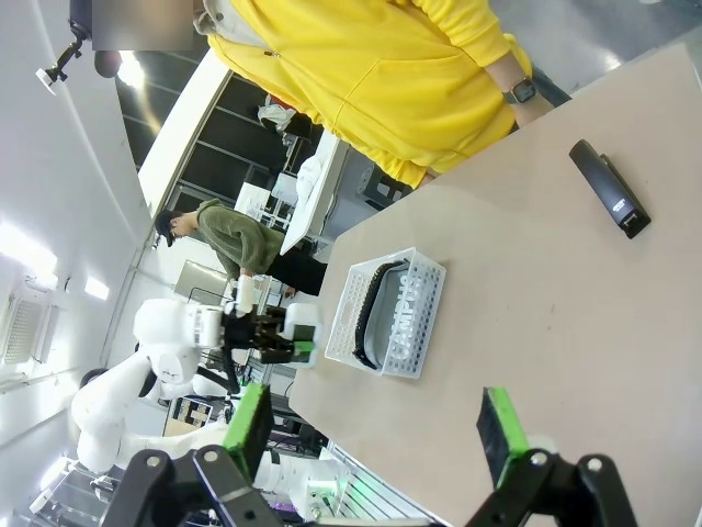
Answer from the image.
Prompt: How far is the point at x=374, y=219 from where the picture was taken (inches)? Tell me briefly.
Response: Depth: 43.5 in.

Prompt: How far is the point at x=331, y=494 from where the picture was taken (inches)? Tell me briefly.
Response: Depth: 38.1 in.

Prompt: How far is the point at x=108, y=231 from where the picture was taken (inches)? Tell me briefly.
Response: Depth: 144.4 in.

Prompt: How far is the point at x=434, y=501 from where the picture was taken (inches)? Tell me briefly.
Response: Depth: 18.7 in.

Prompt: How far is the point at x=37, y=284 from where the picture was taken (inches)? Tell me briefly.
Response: Depth: 87.7 in.

